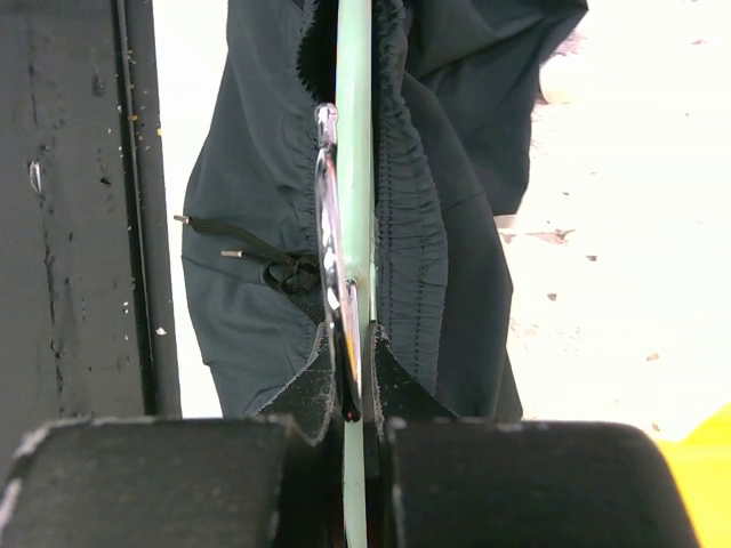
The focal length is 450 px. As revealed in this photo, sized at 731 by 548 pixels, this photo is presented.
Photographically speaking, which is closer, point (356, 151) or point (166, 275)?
point (356, 151)

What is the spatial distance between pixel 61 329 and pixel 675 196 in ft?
1.640

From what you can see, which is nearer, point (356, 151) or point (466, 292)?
point (356, 151)

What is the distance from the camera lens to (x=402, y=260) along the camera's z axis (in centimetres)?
18.7

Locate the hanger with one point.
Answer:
(352,137)

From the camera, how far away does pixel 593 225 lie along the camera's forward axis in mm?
363

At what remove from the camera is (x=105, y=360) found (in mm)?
337

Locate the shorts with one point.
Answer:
(446, 228)

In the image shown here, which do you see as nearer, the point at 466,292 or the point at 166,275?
the point at 466,292

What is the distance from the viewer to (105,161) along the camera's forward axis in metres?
0.336

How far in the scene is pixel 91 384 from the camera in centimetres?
33.6

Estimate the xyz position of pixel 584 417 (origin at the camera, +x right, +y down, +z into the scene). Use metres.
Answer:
(0.182, 0.117, 0.365)

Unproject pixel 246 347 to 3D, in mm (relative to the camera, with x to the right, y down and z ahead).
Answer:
(-81, 50, 306)

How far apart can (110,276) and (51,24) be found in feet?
0.631

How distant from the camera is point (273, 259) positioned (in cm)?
29.6

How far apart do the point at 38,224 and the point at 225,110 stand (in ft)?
0.546

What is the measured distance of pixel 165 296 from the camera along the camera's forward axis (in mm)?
344

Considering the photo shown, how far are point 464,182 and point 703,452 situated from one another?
280 millimetres

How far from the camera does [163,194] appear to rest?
0.341 metres
